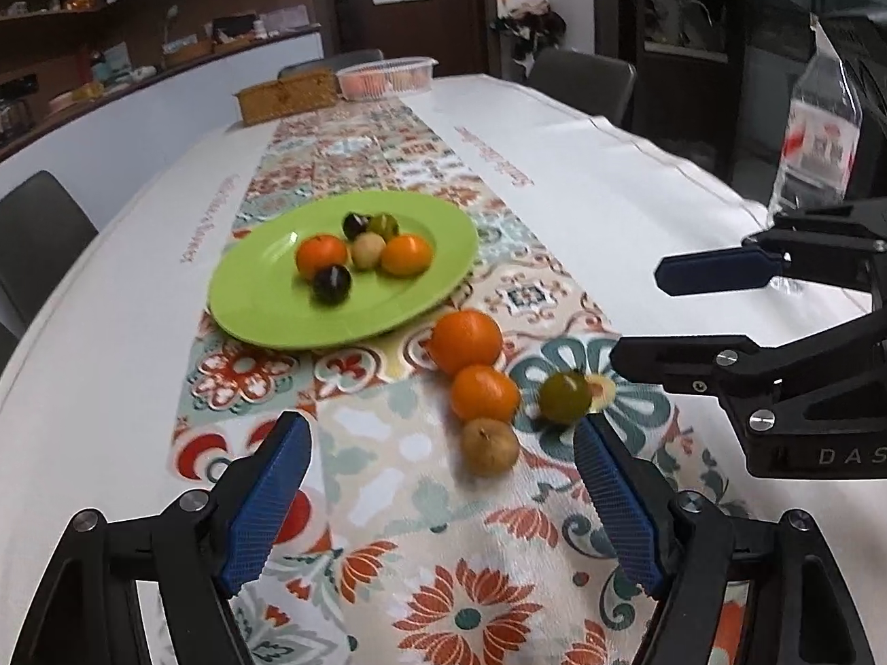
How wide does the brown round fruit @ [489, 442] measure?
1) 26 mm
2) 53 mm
1) 26 mm
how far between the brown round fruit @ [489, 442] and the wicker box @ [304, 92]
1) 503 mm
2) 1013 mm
2) 1013 mm
